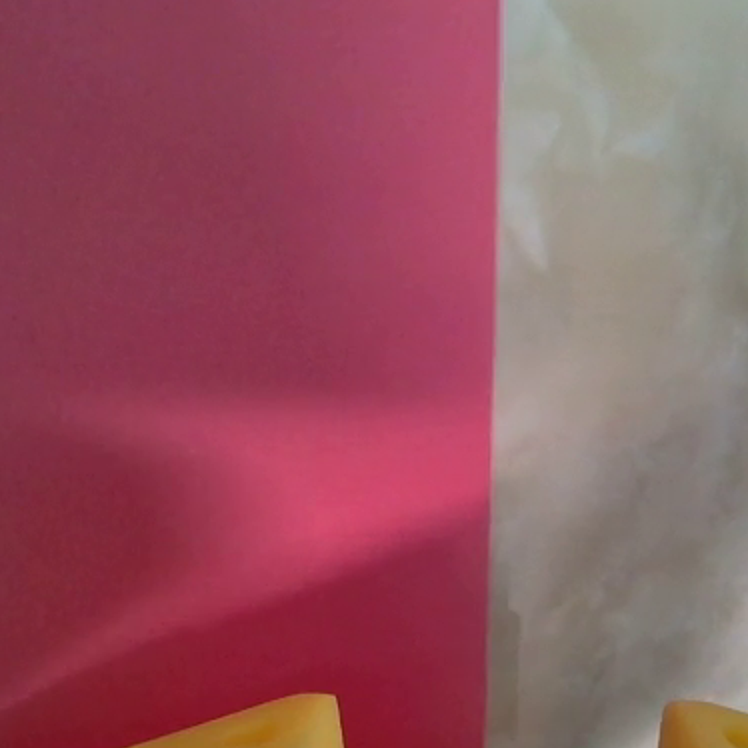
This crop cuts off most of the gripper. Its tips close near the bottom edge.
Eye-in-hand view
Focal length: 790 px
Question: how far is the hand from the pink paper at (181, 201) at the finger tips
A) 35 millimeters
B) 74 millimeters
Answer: B

